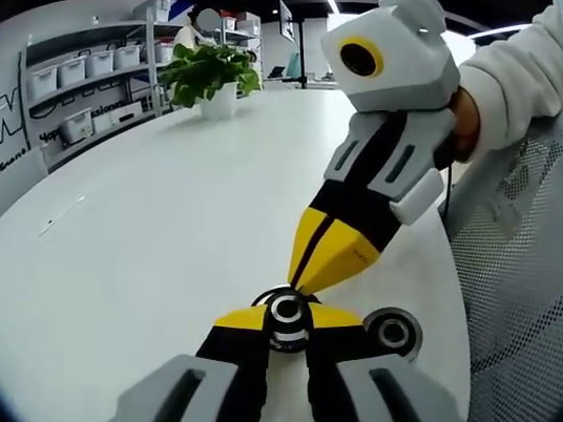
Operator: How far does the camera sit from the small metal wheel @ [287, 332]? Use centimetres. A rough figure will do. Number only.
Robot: 12
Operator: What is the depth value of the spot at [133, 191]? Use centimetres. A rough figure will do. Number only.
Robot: 32
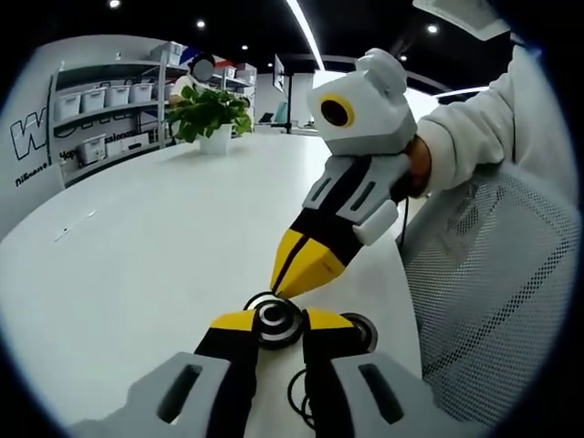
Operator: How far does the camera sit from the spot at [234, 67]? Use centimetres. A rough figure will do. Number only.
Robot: 271
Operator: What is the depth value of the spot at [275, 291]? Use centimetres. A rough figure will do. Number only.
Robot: 14
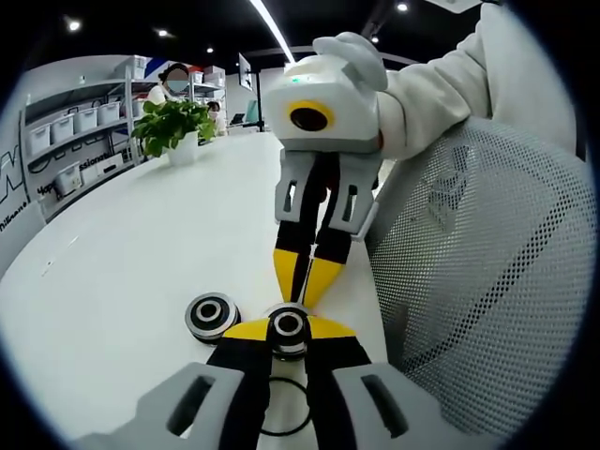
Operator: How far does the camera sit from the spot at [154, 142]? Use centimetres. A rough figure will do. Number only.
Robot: 56
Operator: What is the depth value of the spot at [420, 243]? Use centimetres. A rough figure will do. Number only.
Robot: 18
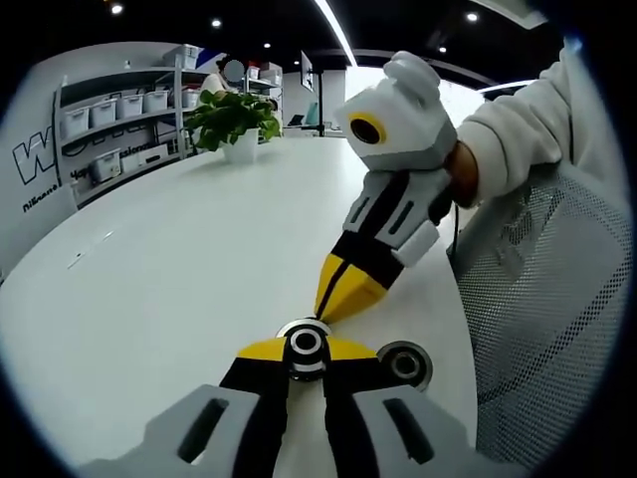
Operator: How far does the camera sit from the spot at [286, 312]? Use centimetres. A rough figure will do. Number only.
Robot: 17
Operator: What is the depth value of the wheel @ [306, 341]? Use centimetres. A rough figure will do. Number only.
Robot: 13
